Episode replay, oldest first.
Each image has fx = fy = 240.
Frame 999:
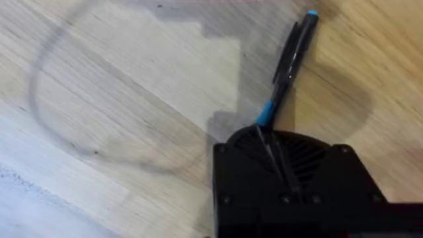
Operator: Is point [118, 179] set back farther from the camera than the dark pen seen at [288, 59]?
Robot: Yep
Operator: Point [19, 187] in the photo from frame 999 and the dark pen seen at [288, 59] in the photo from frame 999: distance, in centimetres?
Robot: 26.7
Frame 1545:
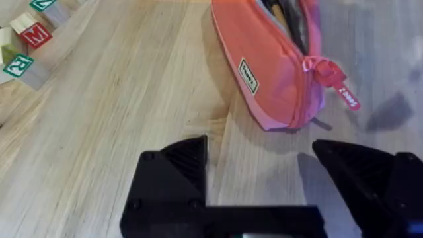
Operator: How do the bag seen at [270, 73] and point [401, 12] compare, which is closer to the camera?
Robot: bag seen at [270, 73]
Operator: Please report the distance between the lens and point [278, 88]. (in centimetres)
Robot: 21.1
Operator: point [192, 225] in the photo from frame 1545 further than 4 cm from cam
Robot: Yep
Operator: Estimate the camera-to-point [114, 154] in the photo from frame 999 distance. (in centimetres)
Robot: 21.4
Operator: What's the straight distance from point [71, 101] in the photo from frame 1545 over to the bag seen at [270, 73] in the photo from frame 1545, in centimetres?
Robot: 24.5
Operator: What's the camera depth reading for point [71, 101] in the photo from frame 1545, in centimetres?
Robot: 30.2
